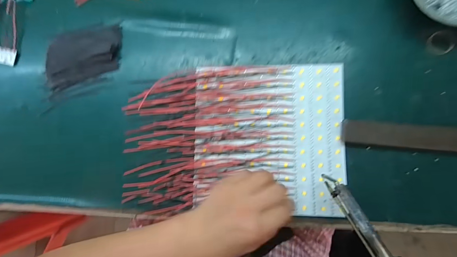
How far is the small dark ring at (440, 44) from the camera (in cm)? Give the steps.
Edges: (426, 42), (455, 42)
Real span ~ 4.1 cm
Span in pixels = 455 - 426 = 29 px
Focal length ~ 230 px
Distance from the camera = focal length * real span / span in pixels = 230 * 4.1 / 29 = 32.5 cm
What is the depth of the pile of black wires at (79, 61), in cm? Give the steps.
Edges: (45, 71), (122, 37)
Real span ~ 13.7 cm
Span in pixels = sqrt((122 - 45)**2 + (71 - 37)**2) = 84 px
Distance from the camera = focal length * real span / span in pixels = 230 * 13.7 / 84 = 37.5 cm
